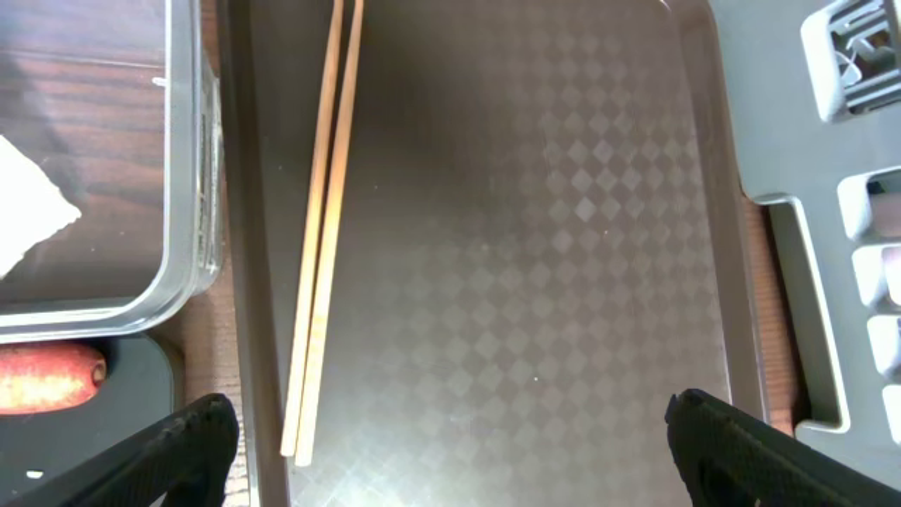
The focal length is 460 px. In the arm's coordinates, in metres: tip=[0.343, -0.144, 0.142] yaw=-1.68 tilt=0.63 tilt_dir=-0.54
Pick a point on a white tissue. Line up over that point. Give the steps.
White tissue: at (38, 211)
Spot straight below the gripper: (367, 348)
Offset right in the image ≈ -0.141 m
Offset up in the image ≈ 0.059 m
Image right, in the arm's axes = (cos(yaw), sin(yaw)) = (cos(-1.68), sin(-1.68)) = (-0.109, -0.994)
Image up, in the arm's axes = (-sin(yaw), cos(yaw)) = (0.994, -0.109)
Move = offset right · image right + offset up · image up = -0.141 · (-0.109, -0.994) + 0.059 · (0.994, -0.109) = (0.074, 0.134) m
Target = tip + move = (0.343, -0.144) + (0.074, 0.134) = (0.417, -0.010) m
Distance to move = √(0.074² + 0.134²) = 0.153 m
Lined up before the move (within 0.02 m)? 0.153 ≥ 0.02, so no
